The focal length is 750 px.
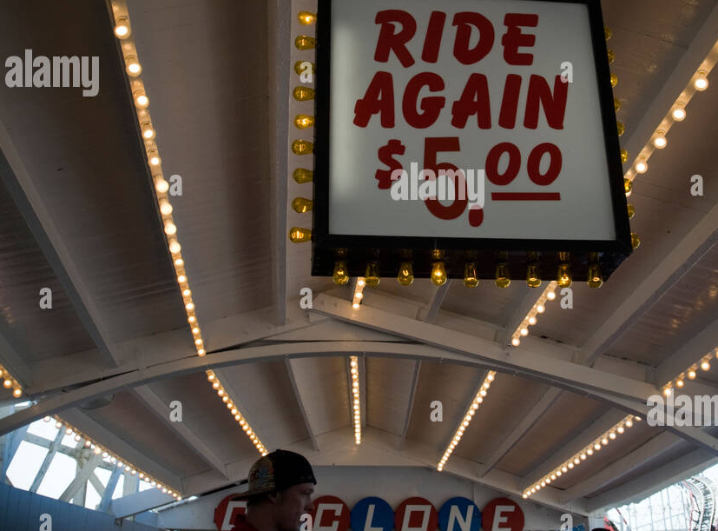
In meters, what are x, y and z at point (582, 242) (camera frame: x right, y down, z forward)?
(0.79, -0.08, 2.59)

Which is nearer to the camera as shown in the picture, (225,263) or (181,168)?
(181,168)

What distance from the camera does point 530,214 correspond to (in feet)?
8.71

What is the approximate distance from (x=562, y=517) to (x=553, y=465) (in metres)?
3.96

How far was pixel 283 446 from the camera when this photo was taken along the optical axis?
17021 millimetres

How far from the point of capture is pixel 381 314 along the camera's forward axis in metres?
9.95

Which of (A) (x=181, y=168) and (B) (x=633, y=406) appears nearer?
(A) (x=181, y=168)

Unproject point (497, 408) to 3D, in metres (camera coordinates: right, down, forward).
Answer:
(2.50, 2.59, 13.56)

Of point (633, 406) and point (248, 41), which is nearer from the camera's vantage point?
point (248, 41)

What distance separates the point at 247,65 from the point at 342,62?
3.14 meters

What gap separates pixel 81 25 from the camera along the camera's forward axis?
201 inches

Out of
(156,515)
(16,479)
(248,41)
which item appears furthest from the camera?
(156,515)

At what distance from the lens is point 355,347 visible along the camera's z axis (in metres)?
10.0

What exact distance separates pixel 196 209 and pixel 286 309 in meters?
2.69

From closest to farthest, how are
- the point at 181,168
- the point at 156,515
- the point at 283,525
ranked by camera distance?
1. the point at 283,525
2. the point at 181,168
3. the point at 156,515

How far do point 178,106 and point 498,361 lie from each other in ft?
18.0

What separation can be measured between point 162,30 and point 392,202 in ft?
10.8

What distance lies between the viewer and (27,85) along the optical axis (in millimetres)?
5435

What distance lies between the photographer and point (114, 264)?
7969 mm

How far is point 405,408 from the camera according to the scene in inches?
582

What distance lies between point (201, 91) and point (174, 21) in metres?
0.78

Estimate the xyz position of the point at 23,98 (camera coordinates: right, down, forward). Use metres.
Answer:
(-2.38, -1.20, 5.59)

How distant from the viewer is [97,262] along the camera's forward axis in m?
7.80
